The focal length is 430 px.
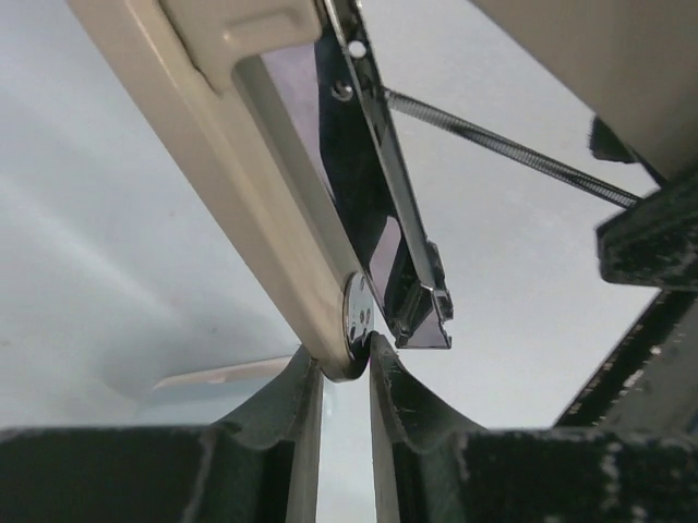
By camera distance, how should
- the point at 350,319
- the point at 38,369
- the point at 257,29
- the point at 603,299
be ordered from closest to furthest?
the point at 257,29 < the point at 350,319 < the point at 38,369 < the point at 603,299

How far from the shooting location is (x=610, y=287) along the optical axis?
0.912 feet

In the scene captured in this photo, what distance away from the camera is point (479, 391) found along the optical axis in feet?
0.91

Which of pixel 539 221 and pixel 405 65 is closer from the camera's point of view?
pixel 405 65

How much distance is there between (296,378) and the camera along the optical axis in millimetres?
104

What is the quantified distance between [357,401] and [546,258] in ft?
0.49

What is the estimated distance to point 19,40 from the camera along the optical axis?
215 millimetres

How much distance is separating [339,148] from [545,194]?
208 millimetres

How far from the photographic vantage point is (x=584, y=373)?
0.936 feet

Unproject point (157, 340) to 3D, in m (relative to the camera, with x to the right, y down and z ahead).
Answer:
(-0.113, 0.044, 0.246)

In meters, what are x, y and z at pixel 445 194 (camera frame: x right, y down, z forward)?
(0.055, -0.042, 0.254)

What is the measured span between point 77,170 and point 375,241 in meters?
0.20

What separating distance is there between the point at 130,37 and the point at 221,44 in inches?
0.55

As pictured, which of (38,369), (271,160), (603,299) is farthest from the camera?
(603,299)

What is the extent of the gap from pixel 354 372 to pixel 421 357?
0.15 m

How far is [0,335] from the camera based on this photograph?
235 millimetres

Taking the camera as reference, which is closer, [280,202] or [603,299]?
[280,202]

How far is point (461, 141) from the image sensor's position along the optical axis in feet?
0.82

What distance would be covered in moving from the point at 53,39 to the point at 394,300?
228mm

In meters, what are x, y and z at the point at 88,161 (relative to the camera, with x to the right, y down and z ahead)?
(-0.142, -0.056, 0.227)

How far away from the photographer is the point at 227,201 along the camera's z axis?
0.08 meters

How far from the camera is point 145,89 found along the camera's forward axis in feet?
0.23
